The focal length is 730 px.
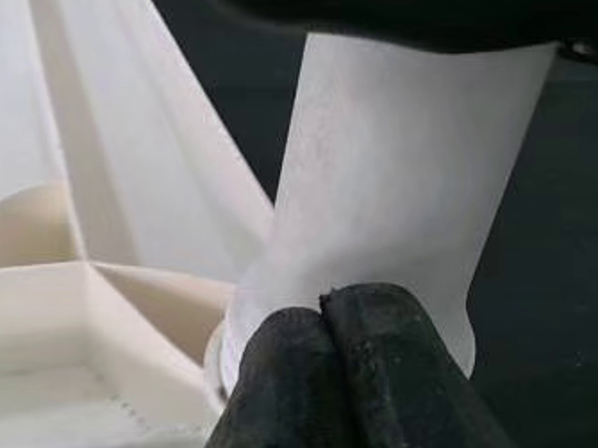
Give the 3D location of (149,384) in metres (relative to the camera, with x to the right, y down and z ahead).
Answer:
(-0.036, 0.038, 0.171)

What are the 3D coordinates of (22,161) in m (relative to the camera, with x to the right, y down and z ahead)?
(-0.099, -0.022, 0.259)

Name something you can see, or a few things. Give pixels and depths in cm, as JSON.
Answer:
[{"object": "wide white socket", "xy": [365, 272], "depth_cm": 10.4}]

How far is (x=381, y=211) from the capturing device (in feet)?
0.329

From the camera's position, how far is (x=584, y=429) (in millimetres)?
214

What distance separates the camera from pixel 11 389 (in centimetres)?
17.9

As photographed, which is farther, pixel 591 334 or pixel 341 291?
pixel 591 334

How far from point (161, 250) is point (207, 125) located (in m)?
0.060

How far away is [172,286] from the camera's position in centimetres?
17.6

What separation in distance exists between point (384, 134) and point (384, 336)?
30 millimetres

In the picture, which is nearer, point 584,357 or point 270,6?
point 270,6

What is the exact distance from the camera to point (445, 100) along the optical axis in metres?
0.093

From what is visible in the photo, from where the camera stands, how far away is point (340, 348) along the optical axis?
0.263ft

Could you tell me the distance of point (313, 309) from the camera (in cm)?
9.8

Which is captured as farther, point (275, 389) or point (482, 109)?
point (482, 109)

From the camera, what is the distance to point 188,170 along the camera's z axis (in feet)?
0.861

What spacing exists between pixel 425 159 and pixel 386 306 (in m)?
0.021
